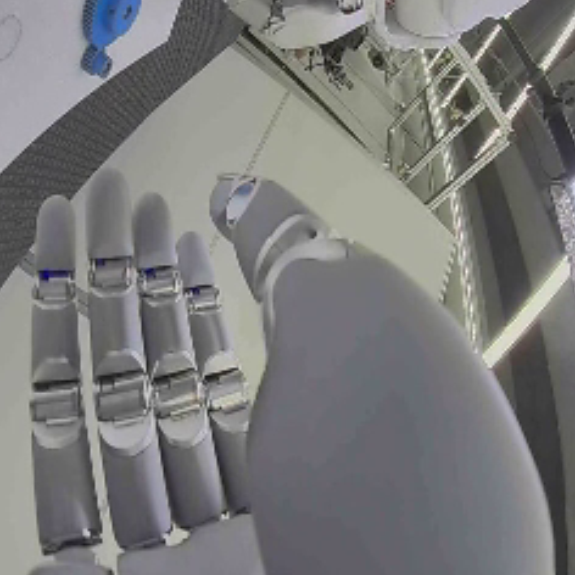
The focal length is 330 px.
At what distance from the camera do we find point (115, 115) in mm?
346

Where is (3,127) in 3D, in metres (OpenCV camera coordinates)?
(-0.191, -0.090, 0.164)

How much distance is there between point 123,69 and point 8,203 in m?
0.162

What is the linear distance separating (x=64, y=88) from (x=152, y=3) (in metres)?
0.118

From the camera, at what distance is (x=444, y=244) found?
1.655 metres

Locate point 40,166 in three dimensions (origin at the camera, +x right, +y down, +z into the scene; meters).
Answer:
(-0.220, -0.090, 0.239)

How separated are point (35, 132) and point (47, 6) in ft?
0.300

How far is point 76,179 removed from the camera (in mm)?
329

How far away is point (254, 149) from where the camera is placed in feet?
4.387

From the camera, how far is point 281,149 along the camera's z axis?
1376mm

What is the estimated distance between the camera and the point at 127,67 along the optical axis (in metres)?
0.305

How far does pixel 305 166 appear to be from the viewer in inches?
55.60

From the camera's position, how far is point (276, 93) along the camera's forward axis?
1416 mm

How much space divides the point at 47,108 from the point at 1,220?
0.085 metres

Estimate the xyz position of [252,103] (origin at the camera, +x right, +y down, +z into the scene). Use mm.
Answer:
(-153, -644, 1355)

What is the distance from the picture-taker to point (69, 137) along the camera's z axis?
0.875 ft

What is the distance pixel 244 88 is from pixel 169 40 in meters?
1.079
